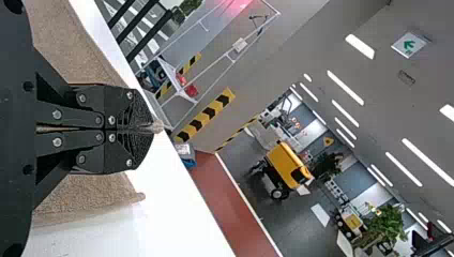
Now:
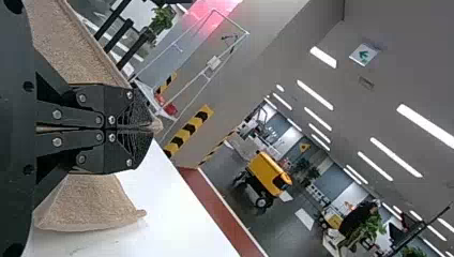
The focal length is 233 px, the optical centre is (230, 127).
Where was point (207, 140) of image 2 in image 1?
[226, 127]
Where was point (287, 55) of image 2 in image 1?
[320, 40]
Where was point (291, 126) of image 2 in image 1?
[316, 119]
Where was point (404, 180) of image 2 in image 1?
[435, 187]
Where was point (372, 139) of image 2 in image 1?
[404, 141]
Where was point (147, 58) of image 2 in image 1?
[172, 36]
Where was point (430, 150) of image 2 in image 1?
out of view
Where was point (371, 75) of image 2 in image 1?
[413, 69]
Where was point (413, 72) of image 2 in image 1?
out of view
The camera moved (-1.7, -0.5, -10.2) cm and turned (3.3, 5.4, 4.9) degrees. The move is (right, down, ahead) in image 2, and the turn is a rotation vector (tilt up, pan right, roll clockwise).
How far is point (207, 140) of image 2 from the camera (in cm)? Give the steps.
Same point in image 1: (226, 127)
Lens distortion: small
Without the rotation = (226, 127) rotated by (-3.3, -5.4, -4.9) degrees = (205, 142)
Parallax in x = 205 - 207 = -2 px, too small to triangulate
Estimated depth ≈ 278.2 cm
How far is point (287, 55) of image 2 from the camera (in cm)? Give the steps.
Same point in image 1: (320, 40)
Lens distortion: small
Without the rotation = (320, 40) rotated by (-3.3, -5.4, -4.9) degrees = (287, 51)
Parallax in y = 51 - 55 = -4 px, too small to triangulate
Estimated depth ≈ 263.5 cm
